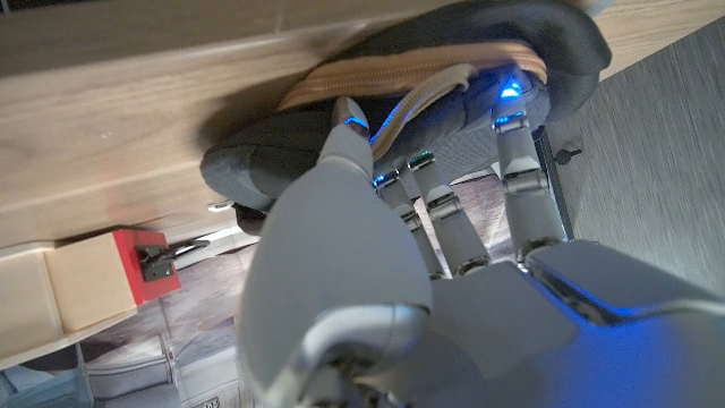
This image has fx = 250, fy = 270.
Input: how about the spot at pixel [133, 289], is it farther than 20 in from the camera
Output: No.
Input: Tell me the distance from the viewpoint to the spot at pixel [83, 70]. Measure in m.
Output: 0.092
